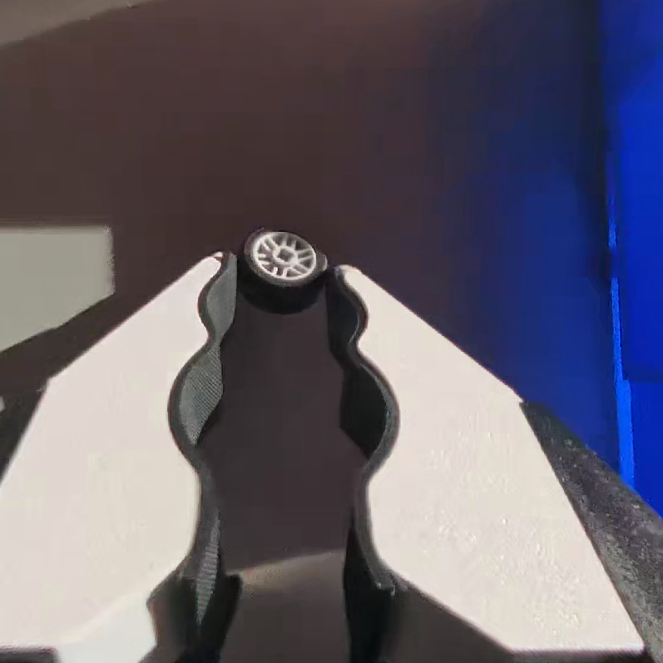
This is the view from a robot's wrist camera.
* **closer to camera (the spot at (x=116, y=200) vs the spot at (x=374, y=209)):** the spot at (x=116, y=200)
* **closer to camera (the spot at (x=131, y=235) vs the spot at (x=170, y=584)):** the spot at (x=170, y=584)
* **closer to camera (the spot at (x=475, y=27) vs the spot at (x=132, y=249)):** the spot at (x=132, y=249)
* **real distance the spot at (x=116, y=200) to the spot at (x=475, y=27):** 111 mm
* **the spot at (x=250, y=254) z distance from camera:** 149 mm
